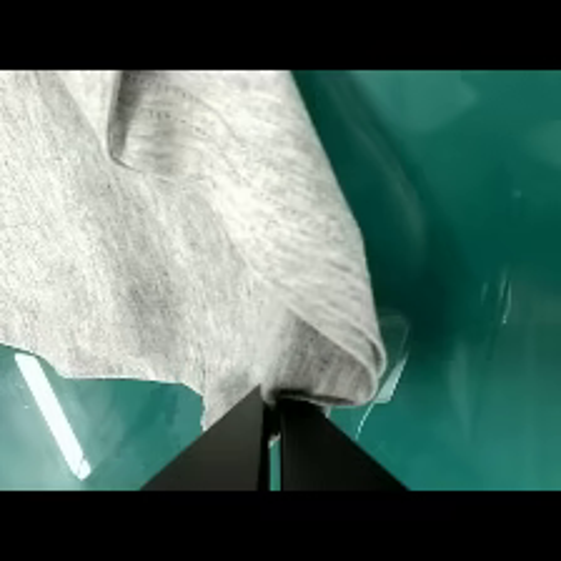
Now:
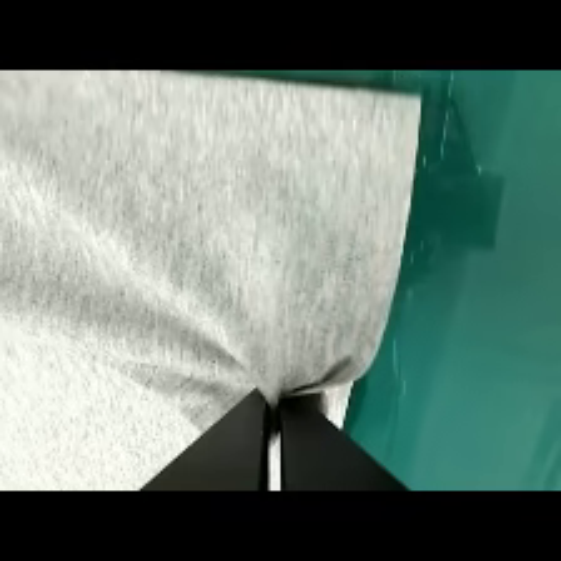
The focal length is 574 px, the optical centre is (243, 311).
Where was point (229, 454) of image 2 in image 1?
on the gripper
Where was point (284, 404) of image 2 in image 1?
on the gripper
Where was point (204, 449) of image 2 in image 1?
on the gripper
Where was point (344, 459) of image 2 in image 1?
on the gripper
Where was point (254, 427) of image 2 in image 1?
on the gripper
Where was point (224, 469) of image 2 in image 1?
on the gripper
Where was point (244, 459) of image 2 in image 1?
on the gripper
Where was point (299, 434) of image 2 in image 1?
on the gripper
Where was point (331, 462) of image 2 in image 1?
on the gripper
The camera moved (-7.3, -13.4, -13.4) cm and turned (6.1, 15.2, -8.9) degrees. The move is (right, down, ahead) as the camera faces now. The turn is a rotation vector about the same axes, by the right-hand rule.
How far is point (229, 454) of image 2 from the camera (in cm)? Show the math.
In image 1: it moves with the camera, so can't triangulate
Estimated depth ≈ 11.9 cm
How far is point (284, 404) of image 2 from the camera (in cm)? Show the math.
In image 1: it moves with the camera, so can't triangulate
Estimated depth ≈ 14.9 cm
